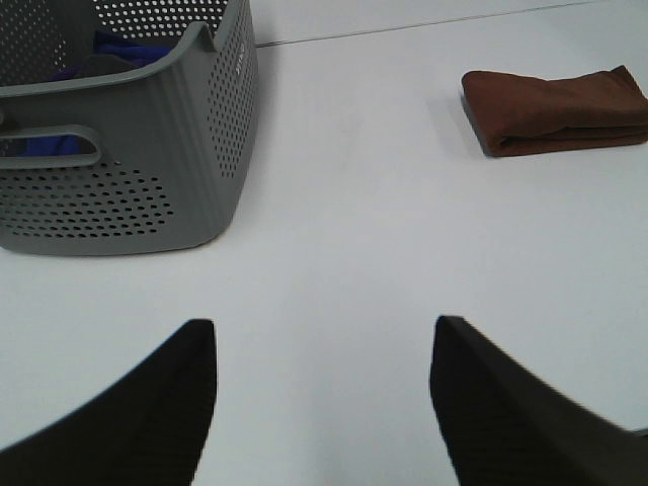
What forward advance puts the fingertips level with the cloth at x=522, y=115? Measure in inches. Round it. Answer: 15in
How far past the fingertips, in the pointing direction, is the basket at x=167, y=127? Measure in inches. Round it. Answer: 10in
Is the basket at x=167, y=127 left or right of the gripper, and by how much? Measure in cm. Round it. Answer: 11cm left
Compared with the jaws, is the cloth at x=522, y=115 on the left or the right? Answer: right
